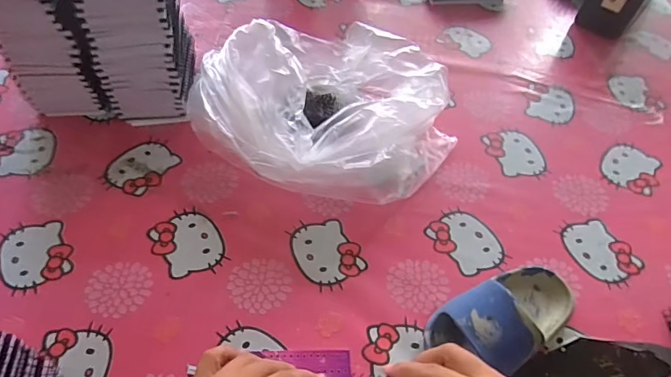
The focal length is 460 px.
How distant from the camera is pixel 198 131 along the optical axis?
595 millimetres

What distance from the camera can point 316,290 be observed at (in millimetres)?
485

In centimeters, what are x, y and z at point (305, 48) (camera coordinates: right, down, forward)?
(-4.3, -19.3, 63.0)

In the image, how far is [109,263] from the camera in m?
0.486

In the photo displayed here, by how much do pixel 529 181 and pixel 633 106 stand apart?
9.62 inches

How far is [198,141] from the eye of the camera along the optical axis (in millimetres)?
592

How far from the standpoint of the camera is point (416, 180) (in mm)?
577

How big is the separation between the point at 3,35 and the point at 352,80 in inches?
16.08

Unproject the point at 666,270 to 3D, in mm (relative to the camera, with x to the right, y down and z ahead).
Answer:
(379, 95, 534)

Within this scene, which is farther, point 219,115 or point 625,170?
point 625,170

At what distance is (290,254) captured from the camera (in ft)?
1.666

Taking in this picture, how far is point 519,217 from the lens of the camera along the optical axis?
0.561 m

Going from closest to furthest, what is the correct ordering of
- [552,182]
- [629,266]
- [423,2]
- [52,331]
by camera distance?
[52,331], [629,266], [552,182], [423,2]

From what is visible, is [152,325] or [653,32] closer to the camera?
[152,325]

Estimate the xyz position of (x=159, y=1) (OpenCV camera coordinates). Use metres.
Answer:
(-0.186, -0.197, 0.479)

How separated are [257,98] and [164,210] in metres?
0.172

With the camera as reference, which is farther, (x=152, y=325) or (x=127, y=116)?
(x=127, y=116)

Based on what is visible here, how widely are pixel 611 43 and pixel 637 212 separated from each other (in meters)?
0.356

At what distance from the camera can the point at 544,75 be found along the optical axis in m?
0.730

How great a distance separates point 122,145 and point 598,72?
0.726 m

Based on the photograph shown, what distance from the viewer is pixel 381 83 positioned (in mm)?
616

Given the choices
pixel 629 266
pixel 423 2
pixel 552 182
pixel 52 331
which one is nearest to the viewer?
pixel 52 331

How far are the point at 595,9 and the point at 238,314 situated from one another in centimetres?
75.3
